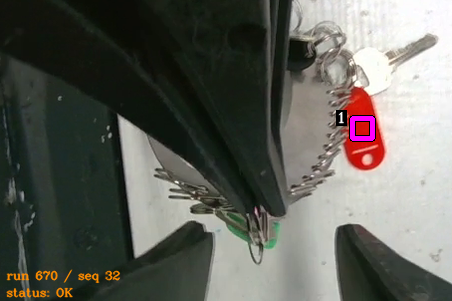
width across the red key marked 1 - 1.9 centimeters.
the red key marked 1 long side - 4.5 centimeters.
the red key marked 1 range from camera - 24.9 centimeters.
